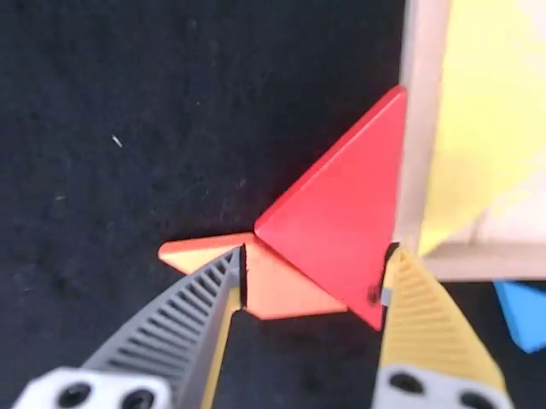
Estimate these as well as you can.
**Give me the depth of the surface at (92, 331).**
16.4 centimetres.

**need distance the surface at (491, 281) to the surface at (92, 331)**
16.5 centimetres.

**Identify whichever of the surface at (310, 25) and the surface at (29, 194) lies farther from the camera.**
The surface at (29, 194).

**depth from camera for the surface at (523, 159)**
12.8 centimetres.

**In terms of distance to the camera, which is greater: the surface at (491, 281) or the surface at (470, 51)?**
The surface at (491, 281).

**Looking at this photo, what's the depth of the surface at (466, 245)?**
14.4 centimetres.

